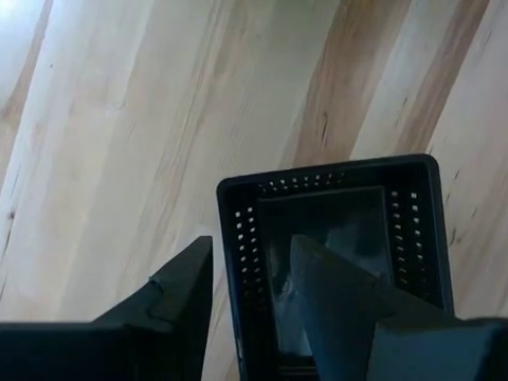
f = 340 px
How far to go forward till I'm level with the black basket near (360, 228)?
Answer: Close to 116mm.
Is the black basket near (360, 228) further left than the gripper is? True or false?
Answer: False
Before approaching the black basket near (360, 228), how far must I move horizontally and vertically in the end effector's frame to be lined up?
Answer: You'd move 82mm to the right and 47mm down.
